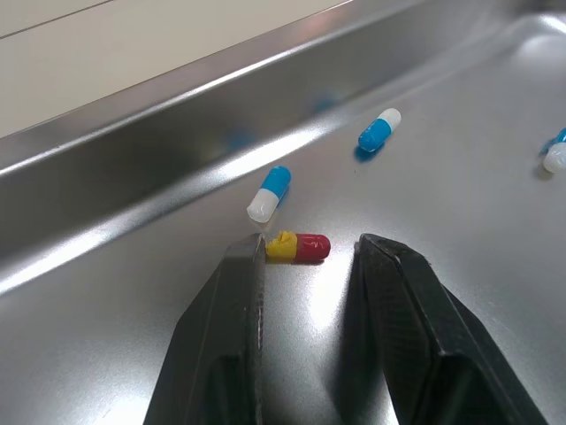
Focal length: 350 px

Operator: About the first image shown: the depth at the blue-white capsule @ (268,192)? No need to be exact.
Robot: 4 inches.
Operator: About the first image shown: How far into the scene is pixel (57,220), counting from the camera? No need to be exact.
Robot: 4 inches.
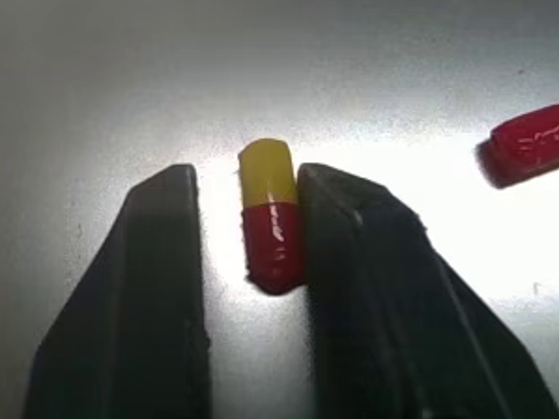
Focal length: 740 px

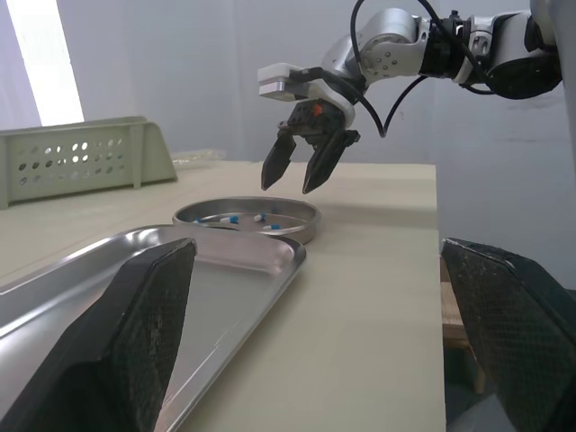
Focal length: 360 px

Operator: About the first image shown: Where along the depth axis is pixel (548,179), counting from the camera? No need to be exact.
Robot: 5 inches.
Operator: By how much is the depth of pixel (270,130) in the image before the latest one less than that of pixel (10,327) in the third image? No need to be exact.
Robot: 6 inches.
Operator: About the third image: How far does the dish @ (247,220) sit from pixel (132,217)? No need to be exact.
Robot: 7 inches.
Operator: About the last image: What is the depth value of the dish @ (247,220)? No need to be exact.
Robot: 17 inches.
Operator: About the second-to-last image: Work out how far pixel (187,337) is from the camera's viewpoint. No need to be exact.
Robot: 3 inches.
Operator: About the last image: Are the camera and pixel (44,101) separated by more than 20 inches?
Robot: Yes.
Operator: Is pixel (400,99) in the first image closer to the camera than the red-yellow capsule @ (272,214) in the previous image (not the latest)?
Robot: No.
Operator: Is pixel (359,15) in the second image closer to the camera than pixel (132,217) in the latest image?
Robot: Yes.
